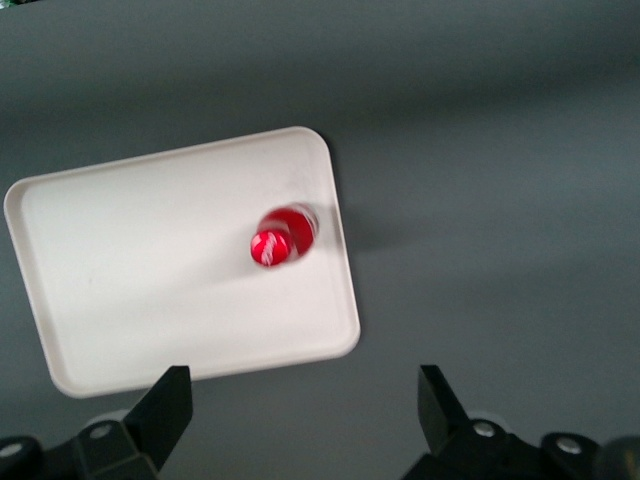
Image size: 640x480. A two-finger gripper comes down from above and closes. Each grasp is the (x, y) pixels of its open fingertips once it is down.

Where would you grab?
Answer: [[257, 212], [312, 263]]

